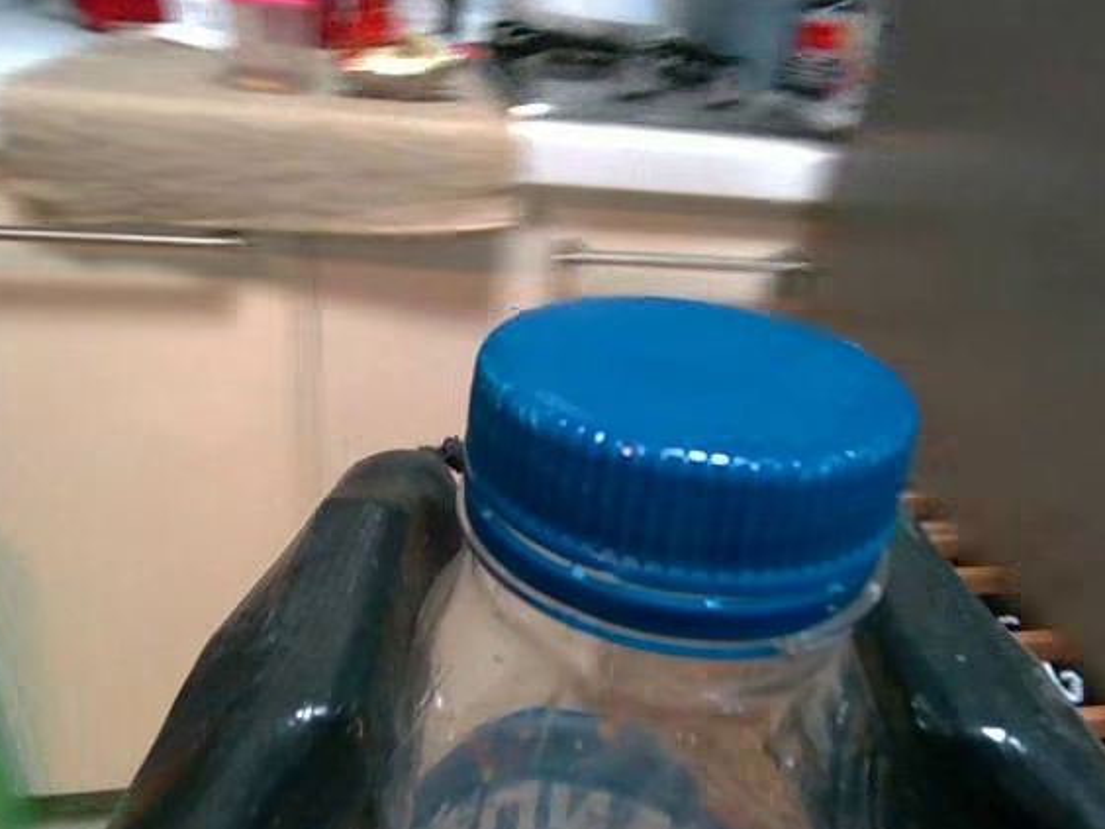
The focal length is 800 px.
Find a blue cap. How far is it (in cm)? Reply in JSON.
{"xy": [694, 432], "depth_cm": 5.7}
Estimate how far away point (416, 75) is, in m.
0.58
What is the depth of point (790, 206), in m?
0.61
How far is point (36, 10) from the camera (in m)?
0.82
